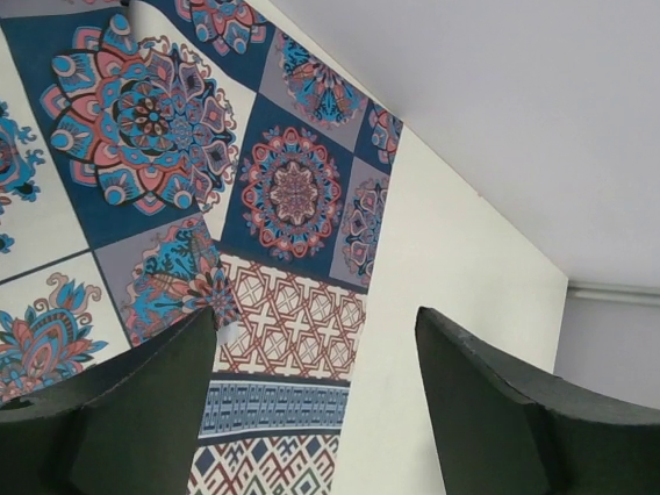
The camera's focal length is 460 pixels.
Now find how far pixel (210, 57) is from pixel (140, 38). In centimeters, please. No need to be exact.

~5 centimeters

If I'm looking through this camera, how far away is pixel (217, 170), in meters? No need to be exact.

Depth: 0.32 meters.

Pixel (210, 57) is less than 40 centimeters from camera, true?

Yep.

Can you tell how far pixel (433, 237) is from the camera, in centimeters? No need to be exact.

About 52 centimeters from the camera.

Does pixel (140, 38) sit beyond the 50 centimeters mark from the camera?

Nope.

